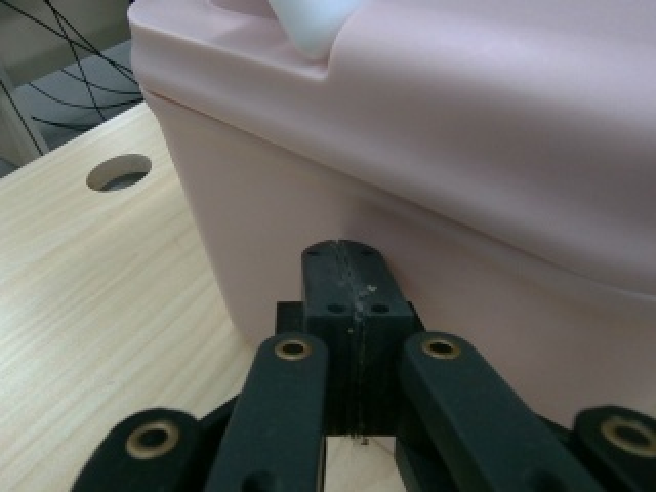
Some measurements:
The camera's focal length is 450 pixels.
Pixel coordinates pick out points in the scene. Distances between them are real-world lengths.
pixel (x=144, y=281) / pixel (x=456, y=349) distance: 21.5cm
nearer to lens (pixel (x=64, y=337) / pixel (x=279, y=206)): pixel (x=279, y=206)
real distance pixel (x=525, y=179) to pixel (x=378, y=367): 4.0cm
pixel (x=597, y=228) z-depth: 6.8cm
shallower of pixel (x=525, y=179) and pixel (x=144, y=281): pixel (x=525, y=179)
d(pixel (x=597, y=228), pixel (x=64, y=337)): 23.9cm
